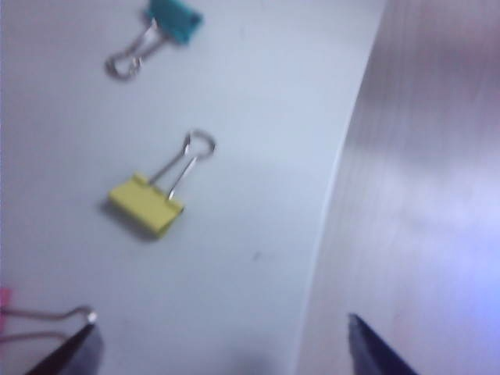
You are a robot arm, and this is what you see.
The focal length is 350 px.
What's the sideways correction so the jaws line up with the yellow clip at (146,205) (m)? Leave out the unit. Use signs: + is right. Answer: -0.034
Compute the distance along the gripper's forward axis from the finger tips to the yellow clip at (146,205). Report lengths in m. Leave out the unit. Answer: 0.053
